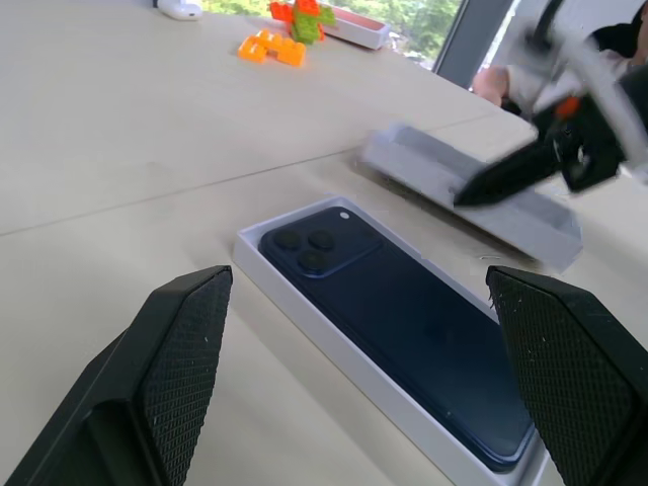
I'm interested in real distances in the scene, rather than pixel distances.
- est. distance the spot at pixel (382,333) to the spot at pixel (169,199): 145 mm.
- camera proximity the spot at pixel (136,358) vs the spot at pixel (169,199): The spot at pixel (136,358).
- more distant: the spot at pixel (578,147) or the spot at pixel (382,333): The spot at pixel (578,147).
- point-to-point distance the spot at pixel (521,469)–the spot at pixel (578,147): 178 mm.
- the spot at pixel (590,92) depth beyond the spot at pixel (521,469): 60 mm.
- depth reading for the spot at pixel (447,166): 359 mm.
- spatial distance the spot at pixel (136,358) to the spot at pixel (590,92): 254 mm.
